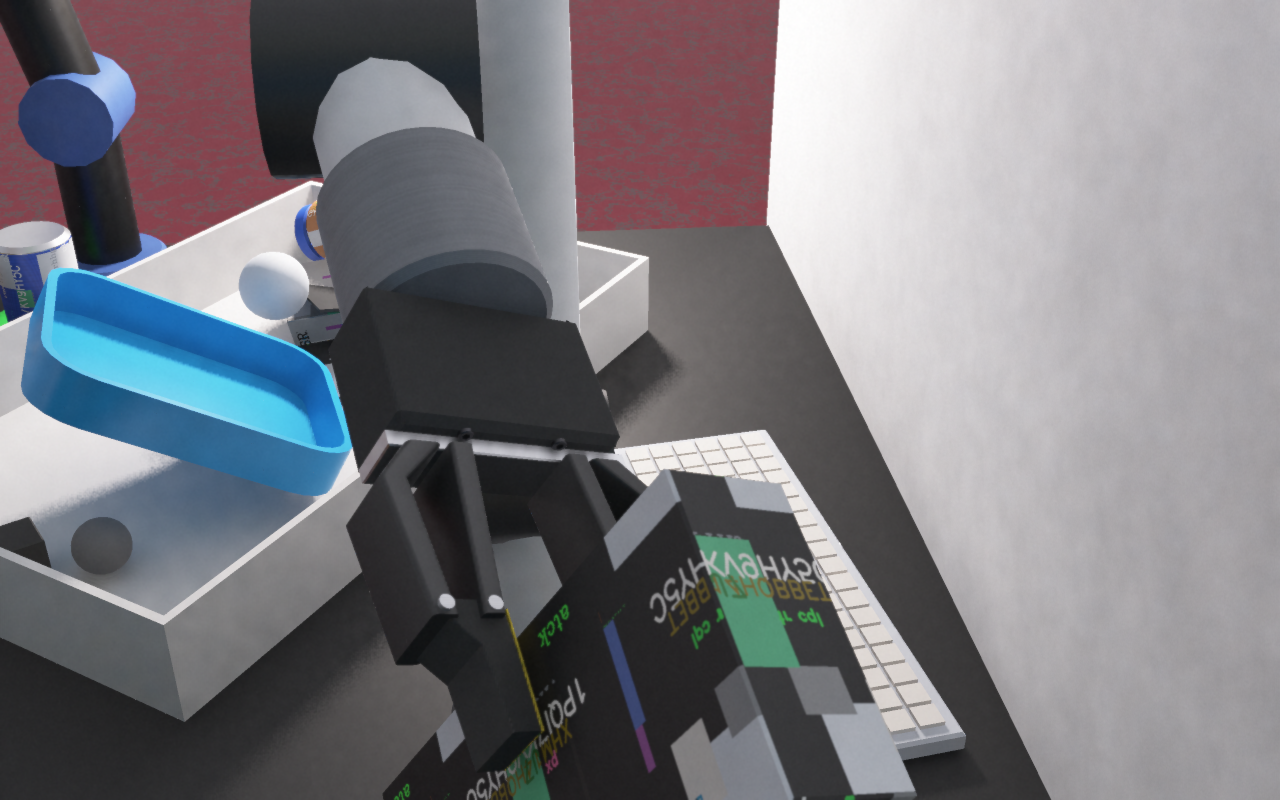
Find how much deeper the surface at <316, 241> is than the ball near <101, 545> in this image. I need it in centimeters. -> around 33.8 centimeters
Find how much deeper the tray near <185, 373> is than the surface at <1242, 35> in this image. I need it in centimeters. -> around 49.9 centimeters
Find how much deeper the surface at <236, 498> is than the surface at <190, 679> in this image. I need it in centimeters. -> around 20.7 centimeters
Quick check: how far is the tray near <185, 373> from the ball near <101, 545>? I need it in centimeters. -> around 17.2 centimeters
How far from the camera would you say the surface at <218, 454> is? I need it in centimeters. -> around 91.3 centimeters
